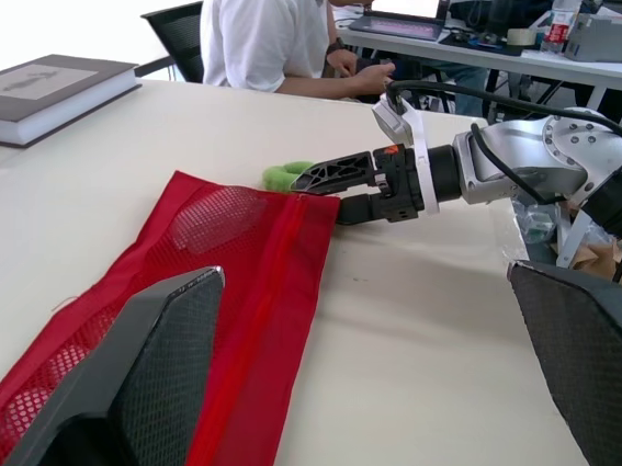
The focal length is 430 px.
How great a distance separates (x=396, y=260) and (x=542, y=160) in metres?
0.141

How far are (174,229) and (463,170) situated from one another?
241mm

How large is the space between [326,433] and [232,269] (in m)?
0.148

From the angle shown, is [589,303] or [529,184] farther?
[529,184]

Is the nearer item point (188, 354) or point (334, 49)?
point (188, 354)

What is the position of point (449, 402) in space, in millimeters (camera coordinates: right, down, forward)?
(87, 107, 266)

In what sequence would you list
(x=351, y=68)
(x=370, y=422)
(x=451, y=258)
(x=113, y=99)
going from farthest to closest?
(x=351, y=68), (x=113, y=99), (x=451, y=258), (x=370, y=422)

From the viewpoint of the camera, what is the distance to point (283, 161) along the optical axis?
1.688ft

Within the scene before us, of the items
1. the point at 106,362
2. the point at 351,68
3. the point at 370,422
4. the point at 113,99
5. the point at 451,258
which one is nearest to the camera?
the point at 106,362

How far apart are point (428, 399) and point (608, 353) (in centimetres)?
22.1

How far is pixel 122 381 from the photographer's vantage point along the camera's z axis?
0.195ft

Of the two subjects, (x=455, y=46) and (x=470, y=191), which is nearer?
(x=470, y=191)

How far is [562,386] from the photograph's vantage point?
8.0cm

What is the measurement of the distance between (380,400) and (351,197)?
19.0 centimetres

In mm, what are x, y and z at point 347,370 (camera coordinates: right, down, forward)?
(25, 91, 285)

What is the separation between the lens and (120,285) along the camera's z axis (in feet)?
1.051

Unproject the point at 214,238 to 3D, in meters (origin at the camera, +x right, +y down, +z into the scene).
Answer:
(-0.081, 0.005, 0.370)

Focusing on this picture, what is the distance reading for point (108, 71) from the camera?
2.218ft

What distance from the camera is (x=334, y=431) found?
0.814 feet

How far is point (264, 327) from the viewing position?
29.5cm

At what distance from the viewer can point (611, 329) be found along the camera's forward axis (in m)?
0.065

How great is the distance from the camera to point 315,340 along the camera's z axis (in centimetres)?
30.5
